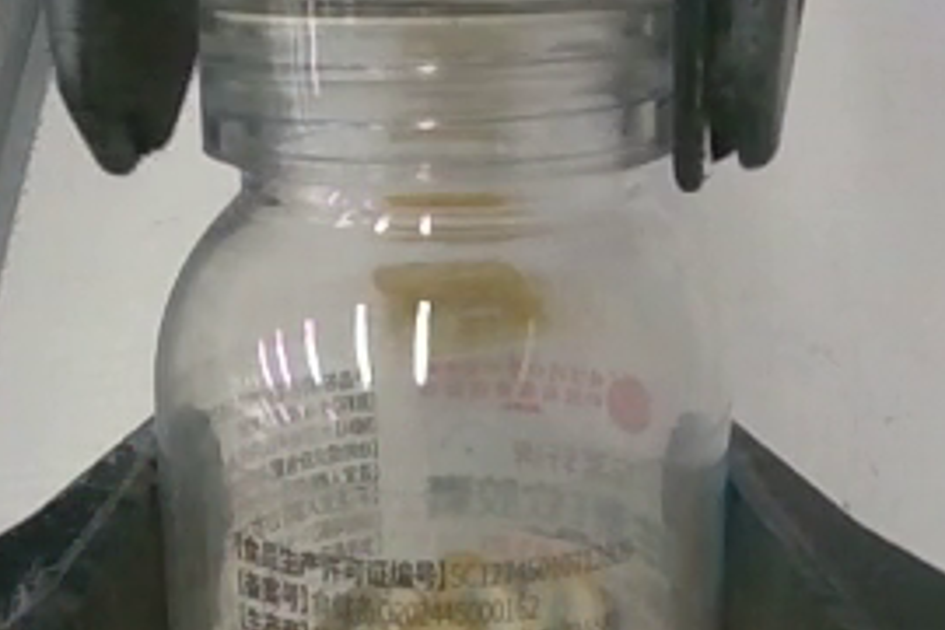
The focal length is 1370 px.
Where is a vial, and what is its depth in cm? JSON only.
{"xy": [446, 425], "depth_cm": 10.4}
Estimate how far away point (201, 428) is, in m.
0.113
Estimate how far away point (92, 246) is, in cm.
39.1
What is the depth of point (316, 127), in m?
0.101
